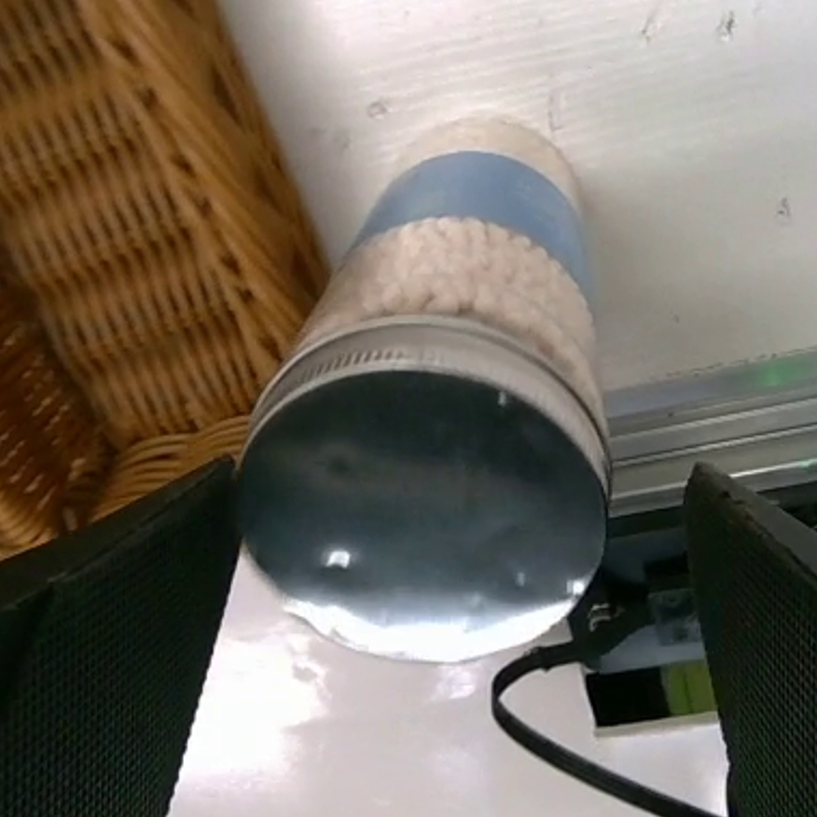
Fingertips to the tray at x=3, y=184, what's the distance? Answer: I'd put it at 188 mm.
